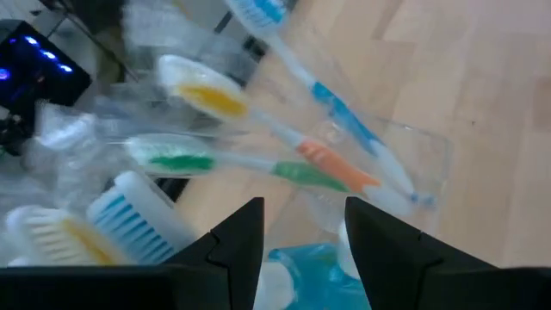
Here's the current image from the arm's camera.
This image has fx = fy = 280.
wrist image vertical delta from the gripper axis to the green-bristled toothbrush at (173, 155)	2.5 centimetres up
lateral correction for the green-bristled toothbrush at (173, 155)	4.4 centimetres left
the green-bristled toothbrush at (173, 155) depth	9.2 centimetres
